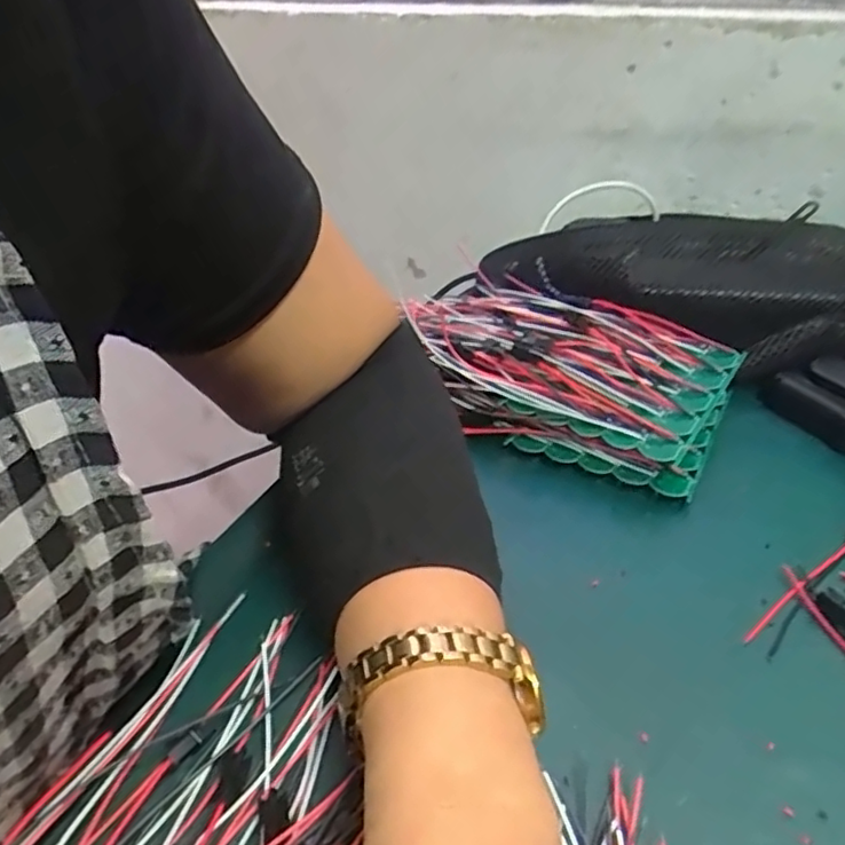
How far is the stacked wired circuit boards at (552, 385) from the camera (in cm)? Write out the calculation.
Edge pixels: (403, 305), (726, 407)
True span ≈ 19.8 cm
Span in pixels = sqrt((726 - 403)^2 + (407 - 305)^2) = 339 px
Focal length ≈ 680 px
Depth = focal length * true span / span in pixels = 680 * 19.8 / 339 = 39.7 cm
